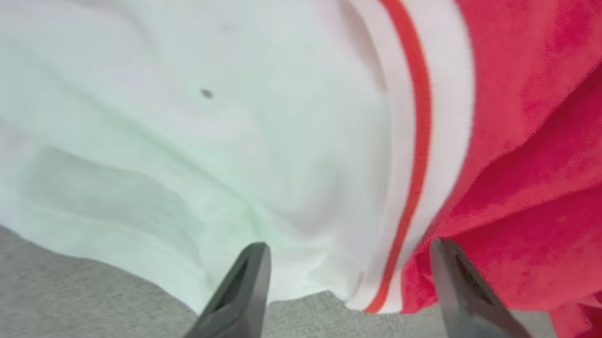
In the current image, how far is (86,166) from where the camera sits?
12.4 centimetres

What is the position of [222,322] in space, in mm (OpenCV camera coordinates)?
(-15, 29, 78)

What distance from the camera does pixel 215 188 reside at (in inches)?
4.70

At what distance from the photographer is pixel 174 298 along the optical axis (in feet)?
0.457

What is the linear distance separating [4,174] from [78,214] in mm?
22

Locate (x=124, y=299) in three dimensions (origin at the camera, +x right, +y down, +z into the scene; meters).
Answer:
(-0.059, 0.044, 0.142)

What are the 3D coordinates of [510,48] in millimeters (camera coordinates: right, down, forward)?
(53, -31, 97)

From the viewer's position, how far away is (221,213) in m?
0.121

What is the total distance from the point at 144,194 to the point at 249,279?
53mm

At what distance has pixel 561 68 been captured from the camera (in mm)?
99

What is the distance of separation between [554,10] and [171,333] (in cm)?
15.5

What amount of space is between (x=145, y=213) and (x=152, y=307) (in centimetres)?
3.7

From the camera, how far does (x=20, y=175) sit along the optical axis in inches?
4.87

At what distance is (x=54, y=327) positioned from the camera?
0.152 m

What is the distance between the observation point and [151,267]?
13.5cm

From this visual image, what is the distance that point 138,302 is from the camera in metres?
0.142

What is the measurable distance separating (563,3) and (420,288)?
89 mm
